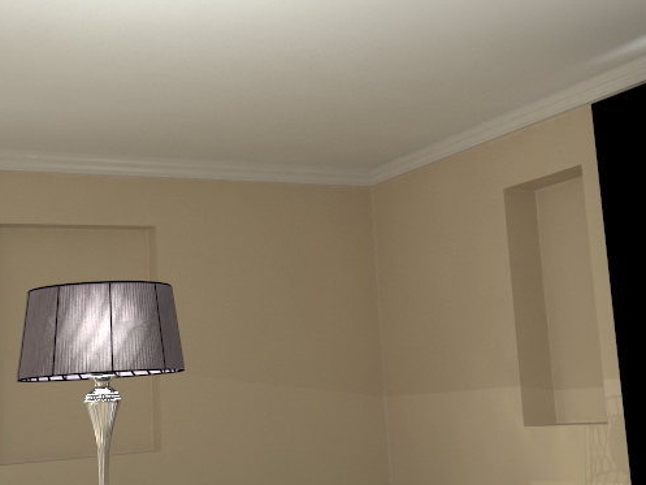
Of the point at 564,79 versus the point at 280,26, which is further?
the point at 564,79

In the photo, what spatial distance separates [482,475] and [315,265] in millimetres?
1780

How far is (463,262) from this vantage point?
692 cm

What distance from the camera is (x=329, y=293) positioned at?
7.64 meters

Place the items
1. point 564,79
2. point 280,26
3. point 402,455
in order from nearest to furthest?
point 280,26, point 564,79, point 402,455

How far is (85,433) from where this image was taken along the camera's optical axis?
6.94m

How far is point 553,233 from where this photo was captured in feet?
21.4

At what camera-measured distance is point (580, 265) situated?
20.7 ft

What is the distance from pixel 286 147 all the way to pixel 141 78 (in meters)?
1.76

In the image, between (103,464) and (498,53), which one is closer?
(103,464)

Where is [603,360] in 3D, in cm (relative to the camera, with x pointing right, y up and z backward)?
(142, -60, -579)

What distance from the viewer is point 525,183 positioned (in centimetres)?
644

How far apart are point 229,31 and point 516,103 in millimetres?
2063

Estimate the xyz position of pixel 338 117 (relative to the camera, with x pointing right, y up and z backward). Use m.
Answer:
(0.09, 0.70, -6.41)

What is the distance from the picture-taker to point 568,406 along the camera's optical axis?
640cm

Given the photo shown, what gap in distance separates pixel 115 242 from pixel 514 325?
2.49 metres

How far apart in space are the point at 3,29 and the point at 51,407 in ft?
9.31

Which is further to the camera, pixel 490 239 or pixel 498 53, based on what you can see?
pixel 490 239

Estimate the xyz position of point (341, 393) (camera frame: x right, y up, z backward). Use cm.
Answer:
(12, -97, -757)

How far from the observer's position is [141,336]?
130 inches

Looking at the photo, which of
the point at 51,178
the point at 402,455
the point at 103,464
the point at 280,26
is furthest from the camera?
the point at 402,455

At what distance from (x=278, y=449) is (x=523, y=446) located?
167cm

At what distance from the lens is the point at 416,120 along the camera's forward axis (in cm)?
656
